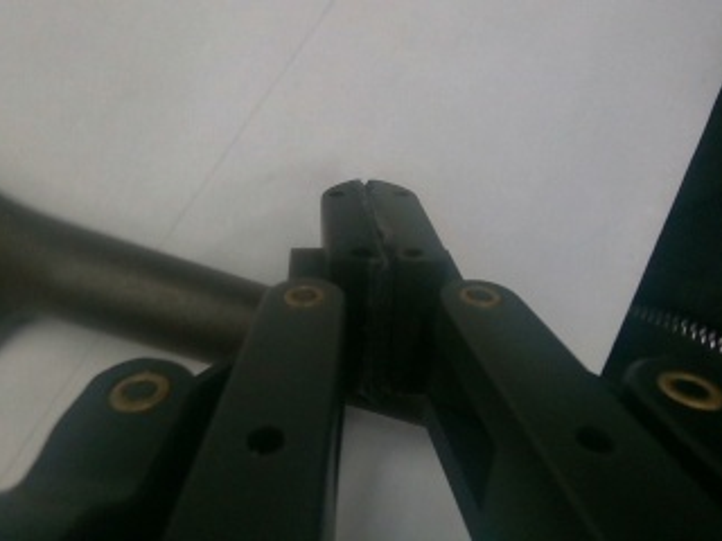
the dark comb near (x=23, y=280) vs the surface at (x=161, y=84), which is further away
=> The surface at (x=161, y=84).
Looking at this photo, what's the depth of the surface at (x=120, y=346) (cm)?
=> Around 10.0 cm.
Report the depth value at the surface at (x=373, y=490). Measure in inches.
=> Around 4.4 in.
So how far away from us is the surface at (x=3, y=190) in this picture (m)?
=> Around 0.100 m.
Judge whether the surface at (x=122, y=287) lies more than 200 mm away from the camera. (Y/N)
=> N.
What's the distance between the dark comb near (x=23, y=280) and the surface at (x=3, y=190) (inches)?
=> Around 1.1 in.
